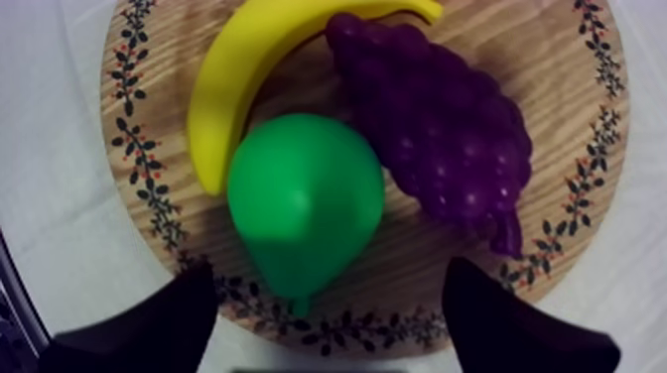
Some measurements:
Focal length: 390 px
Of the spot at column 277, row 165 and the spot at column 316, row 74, the spot at column 316, row 74 is lower.
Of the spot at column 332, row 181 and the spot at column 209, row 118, the spot at column 209, row 118 is lower.
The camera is 0.190 metres above the table.
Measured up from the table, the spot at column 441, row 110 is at 0.047 metres.
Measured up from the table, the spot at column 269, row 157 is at 0.052 metres.
